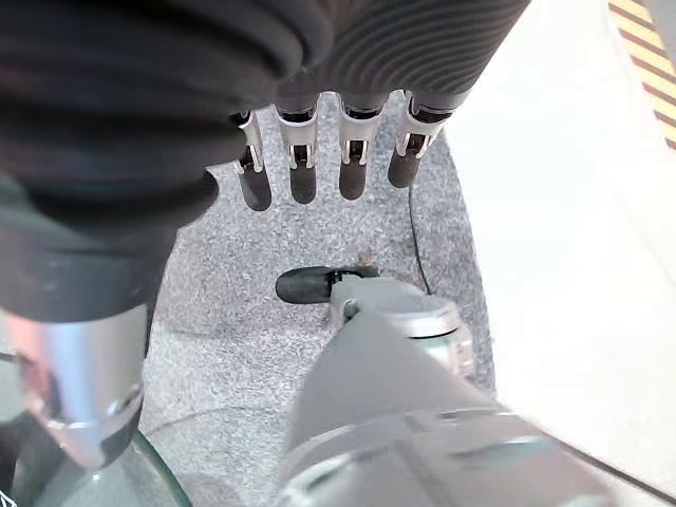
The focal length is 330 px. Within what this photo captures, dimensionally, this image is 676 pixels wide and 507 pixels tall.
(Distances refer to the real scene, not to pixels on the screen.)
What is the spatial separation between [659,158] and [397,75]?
92.5 centimetres

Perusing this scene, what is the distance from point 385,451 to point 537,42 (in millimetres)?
919

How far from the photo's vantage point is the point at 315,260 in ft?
2.14

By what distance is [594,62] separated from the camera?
0.71 m

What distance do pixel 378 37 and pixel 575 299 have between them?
2.573 ft

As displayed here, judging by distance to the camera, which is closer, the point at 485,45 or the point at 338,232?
the point at 485,45

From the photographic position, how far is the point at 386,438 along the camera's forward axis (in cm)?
12.1

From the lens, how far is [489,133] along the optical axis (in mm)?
687

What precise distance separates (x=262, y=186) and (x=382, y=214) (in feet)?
1.67

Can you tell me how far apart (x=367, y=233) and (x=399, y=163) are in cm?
48.7

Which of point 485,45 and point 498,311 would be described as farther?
point 498,311

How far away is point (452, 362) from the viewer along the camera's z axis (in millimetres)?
255

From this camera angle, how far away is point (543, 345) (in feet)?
2.17

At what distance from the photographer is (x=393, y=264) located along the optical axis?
65.1 centimetres

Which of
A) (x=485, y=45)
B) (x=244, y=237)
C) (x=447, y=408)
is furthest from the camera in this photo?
(x=244, y=237)

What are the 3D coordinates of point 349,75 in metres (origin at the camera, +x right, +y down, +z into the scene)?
(0.006, -0.048, 0.083)

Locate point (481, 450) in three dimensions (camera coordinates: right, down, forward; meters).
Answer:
(0.051, 0.058, 0.108)

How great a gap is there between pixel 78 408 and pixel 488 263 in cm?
70.6

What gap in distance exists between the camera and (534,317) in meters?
0.67

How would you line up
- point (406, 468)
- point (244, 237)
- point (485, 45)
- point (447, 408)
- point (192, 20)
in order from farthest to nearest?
point (244, 237)
point (447, 408)
point (406, 468)
point (485, 45)
point (192, 20)

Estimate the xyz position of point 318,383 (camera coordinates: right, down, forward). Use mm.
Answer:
(-3, 65, 192)

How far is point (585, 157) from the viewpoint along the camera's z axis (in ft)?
2.24
